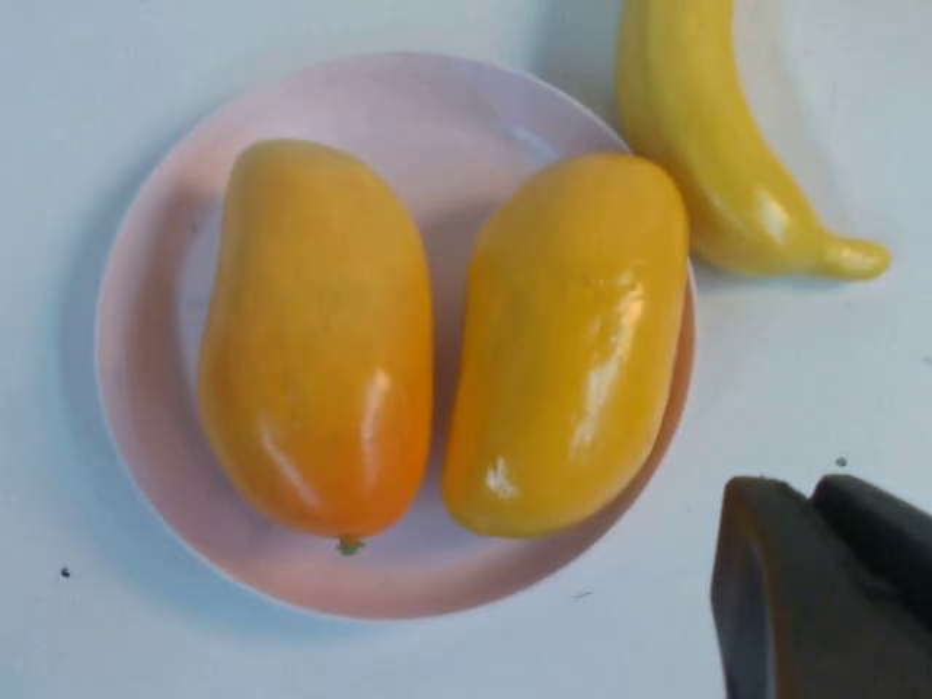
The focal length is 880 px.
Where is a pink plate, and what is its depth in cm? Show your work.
Pixel: (146, 232)
Edges: (272, 84), (507, 594)
Apparent span = √((507 - 272)² + (594 - 84)²) = 562 px
Real span ≈ 18.6 cm
Distance from the camera = focal length · real span / apparent span = 880 · 18.6 / 562 = 29.1 cm
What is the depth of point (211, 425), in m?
0.245
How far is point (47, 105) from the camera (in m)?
0.322
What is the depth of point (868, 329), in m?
0.300
